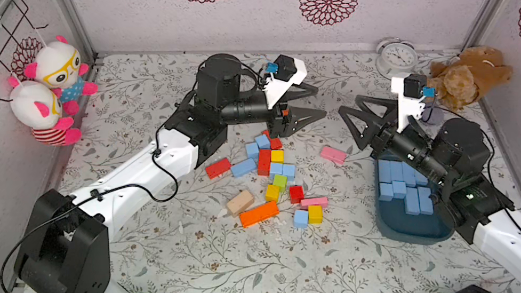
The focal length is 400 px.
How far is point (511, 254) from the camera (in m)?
0.508
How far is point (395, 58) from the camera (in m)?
1.184
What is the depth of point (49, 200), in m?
0.452
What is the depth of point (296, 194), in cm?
93.2
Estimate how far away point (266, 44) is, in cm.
127.2
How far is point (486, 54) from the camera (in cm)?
111.1
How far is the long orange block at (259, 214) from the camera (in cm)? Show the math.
Edge pixels: (241, 221), (277, 207)
Actual size: about 9.1 cm
Size in pixels = sqrt((277 - 241)^2 + (221 - 207)^2) = 39 px
Distance = focal length * actual size / size in pixels = 400 * 9.1 / 39 = 93.3 cm
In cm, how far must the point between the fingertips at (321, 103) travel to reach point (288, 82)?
11.3
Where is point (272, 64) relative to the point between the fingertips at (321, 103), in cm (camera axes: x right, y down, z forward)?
-9.0, -6.2, -10.0
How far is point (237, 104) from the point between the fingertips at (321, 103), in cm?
15.9
